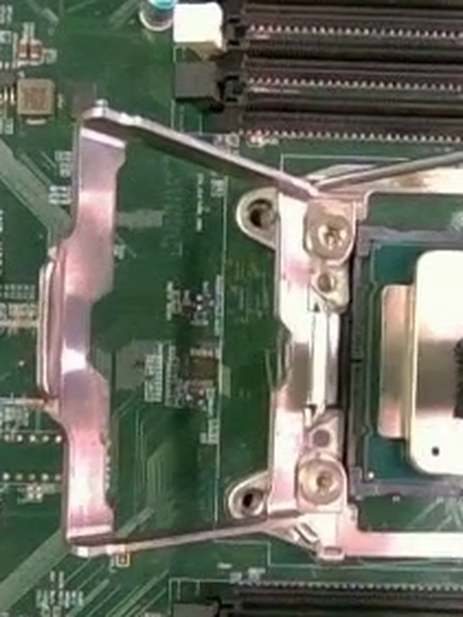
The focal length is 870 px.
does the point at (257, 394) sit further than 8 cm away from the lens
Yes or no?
Yes

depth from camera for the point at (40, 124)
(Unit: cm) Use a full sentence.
Seen from the camera, the point at (40, 124) lies at a depth of 17.1 cm.

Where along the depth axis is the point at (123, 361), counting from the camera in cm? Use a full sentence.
In this image, the depth of the point at (123, 361) is roughly 16.8 cm.

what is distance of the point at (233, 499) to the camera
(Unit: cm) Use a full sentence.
In camera coordinates, the point at (233, 499) has a depth of 16.7 cm.

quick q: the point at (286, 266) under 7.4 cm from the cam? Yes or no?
No

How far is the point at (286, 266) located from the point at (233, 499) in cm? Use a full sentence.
The real-world distance between the point at (286, 266) and the point at (233, 499) is approximately 4.5 cm.

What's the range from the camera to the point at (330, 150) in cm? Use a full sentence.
From where the picture was taken, the point at (330, 150) is about 17.5 cm away.

